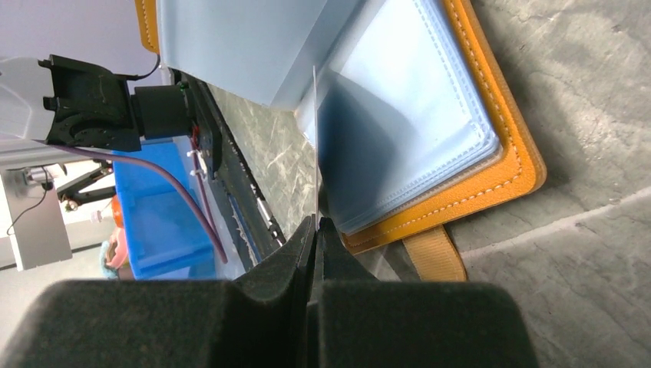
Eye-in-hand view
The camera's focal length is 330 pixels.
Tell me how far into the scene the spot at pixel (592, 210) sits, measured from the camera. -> 7 cm
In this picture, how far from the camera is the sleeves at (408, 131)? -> 10 cm
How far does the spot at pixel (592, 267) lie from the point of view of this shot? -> 8 cm
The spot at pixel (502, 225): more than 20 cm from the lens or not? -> no
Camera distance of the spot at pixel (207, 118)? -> 36 cm
